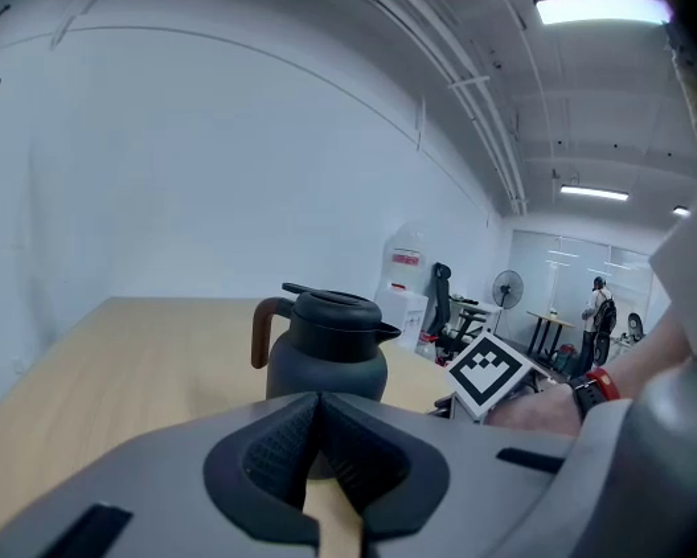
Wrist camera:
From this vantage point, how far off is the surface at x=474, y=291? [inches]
That's 120.6 in.
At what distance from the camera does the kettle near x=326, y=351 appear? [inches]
That's 6.9 in.
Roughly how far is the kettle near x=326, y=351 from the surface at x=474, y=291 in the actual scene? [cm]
approx 355.3 cm
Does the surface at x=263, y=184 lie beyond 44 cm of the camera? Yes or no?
Yes.
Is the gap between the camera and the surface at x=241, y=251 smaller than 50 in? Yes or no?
Yes.
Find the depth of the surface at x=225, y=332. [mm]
Estimated at 530 mm.
